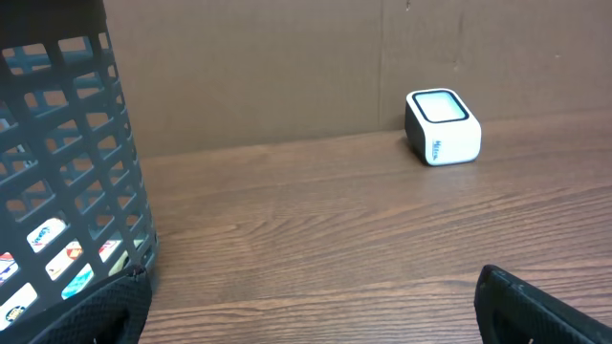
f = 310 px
<question>To line the hand up with the grey plastic basket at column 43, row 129, how far left or right, and how far up or down, in centimeters? Number only. Count right and down as positive.</question>
<answer>[-15.4, -1.6]</answer>
<question>I'd like the distance from the camera to the grey plastic basket. [centimeters] Number only.</question>
<answer>18.1</answer>
